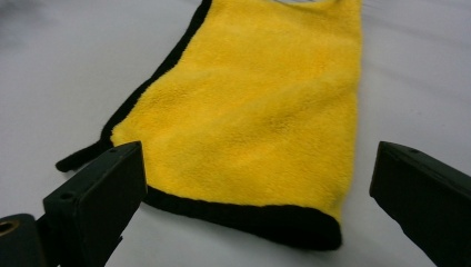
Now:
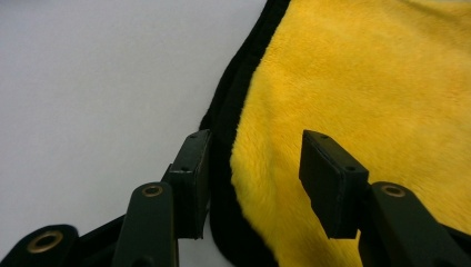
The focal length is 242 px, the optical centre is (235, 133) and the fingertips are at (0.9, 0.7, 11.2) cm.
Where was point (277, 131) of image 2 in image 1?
[185, 103]
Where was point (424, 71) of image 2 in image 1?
[301, 50]
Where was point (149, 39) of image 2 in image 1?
[105, 60]
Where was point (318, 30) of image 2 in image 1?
[224, 34]
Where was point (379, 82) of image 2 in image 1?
[266, 62]
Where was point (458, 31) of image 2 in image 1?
[326, 21]
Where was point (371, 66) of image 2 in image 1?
[261, 52]
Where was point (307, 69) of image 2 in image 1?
[213, 61]
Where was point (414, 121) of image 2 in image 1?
[290, 84]
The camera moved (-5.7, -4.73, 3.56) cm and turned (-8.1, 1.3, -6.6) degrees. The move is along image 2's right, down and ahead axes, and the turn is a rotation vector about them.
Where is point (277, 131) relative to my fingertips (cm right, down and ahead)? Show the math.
In image 1: (185, 103)
Lens distortion: small
Without the rotation = (185, 103) rotated by (8.1, -1.3, 6.6) degrees = (184, 61)
Parallax in x = 184 - 277 = -93 px
Pixels from centre = 184 - 235 = -51 px
Depth = (focal length * move right - pixels from centre * move ahead) / parallax = (242 * (-5.7) - (-51) * 3.56) / (-93) = (-1379.4 - (-181.56)) / (-93) = -1197.84 / (-93) = 12.9 cm
Right of the camera = (x - centre x) * depth / focal length = (277 - 235) * 12.9 / 242 = 2.2 cm
Down from the camera = (y - centre y) * depth / focal length = (131 - 133) * 12.9 / 242 = -0.1 cm
From the fingertips = (right, down, depth) - fingertips = (2.2, -0.1, 12.9) - (0.9, 0.7, 11.2) = (1.3, -0.8, 1.7) cm
Between the fingers? no
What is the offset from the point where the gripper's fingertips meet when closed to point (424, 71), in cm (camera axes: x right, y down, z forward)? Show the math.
In image 1: (301, 50)
Lens distortion: small
Without the rotation = (301, 50) rotated by (8.1, -1.3, 6.6) degrees = (310, 19)
Parallax in x = 310 - 424 = -114 px
Pixels from centre = 310 - 235 = 75 px
Depth = (focal length * move right - pixels from centre * move ahead) / parallax = (242 * (-5.7) - 75 * 3.56) / (-114) = (-1379.4 - 267) / (-114) = -1646.4 / (-114) = 14.4 cm
Right of the camera ≈ 11.4 cm
Down from the camera ≈ -3.7 cm
From the fingertips = (right, down, depth) - fingertips = (11.4, -3.7, 14.4) - (0.9, 0.7, 11.2) = (10.5, -4.4, 3.2) cm
Between the fingers? no
